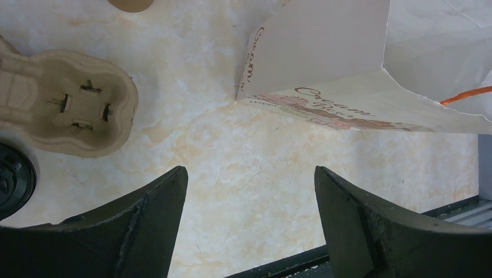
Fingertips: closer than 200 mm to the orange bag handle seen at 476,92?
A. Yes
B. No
B
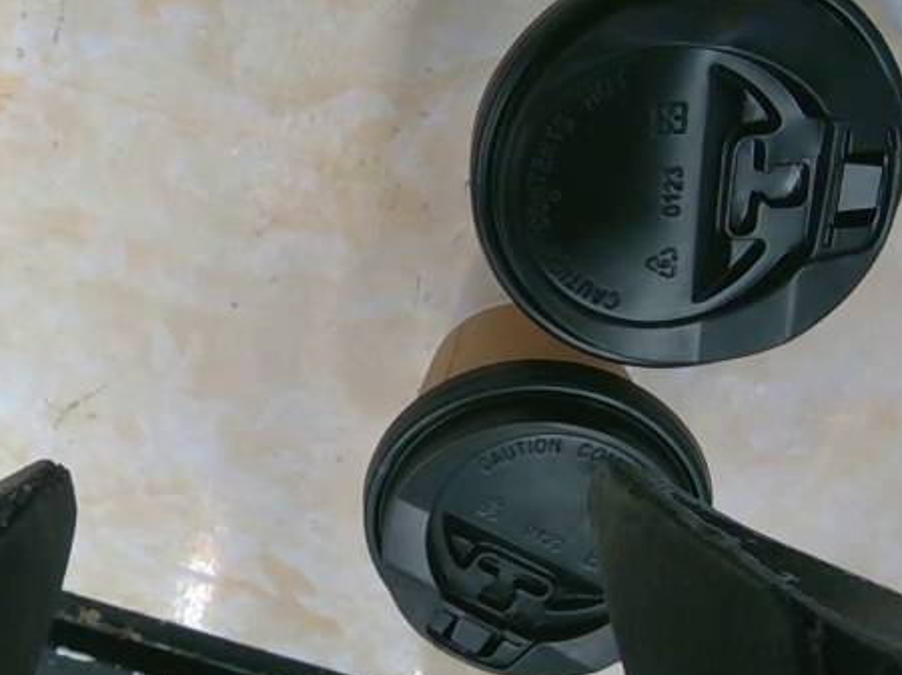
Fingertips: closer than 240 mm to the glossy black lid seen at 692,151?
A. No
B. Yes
B
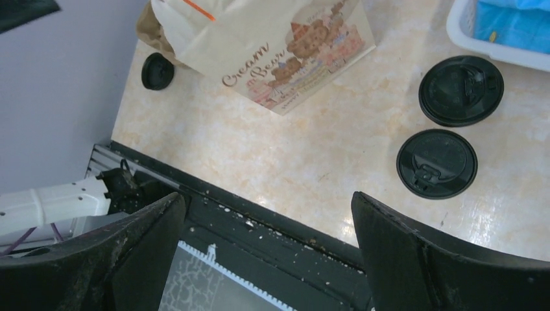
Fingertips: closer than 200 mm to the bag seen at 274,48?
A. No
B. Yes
A
